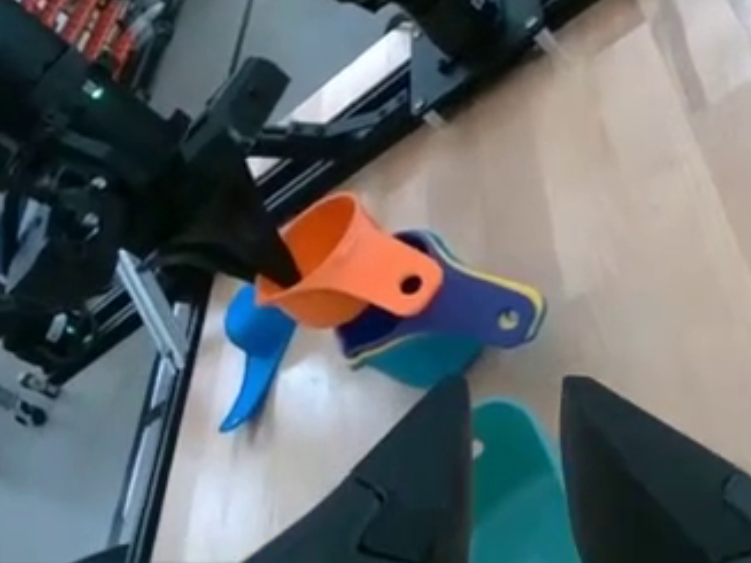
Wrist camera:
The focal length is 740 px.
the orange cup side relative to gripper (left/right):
left
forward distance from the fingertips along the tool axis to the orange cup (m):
0.259
